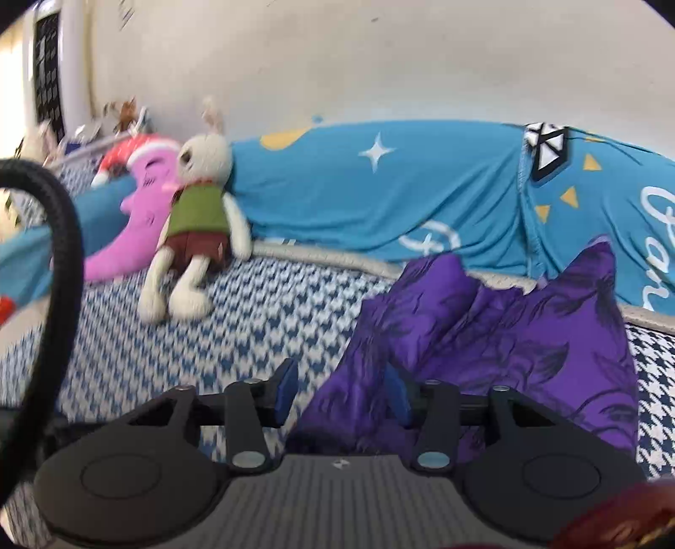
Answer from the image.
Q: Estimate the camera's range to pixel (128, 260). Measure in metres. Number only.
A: 0.442
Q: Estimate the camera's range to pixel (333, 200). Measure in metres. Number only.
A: 0.406
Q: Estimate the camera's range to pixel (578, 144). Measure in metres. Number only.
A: 0.229
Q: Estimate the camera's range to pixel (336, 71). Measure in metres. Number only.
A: 0.423
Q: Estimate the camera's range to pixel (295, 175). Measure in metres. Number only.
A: 0.430
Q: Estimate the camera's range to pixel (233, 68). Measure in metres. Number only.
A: 0.517
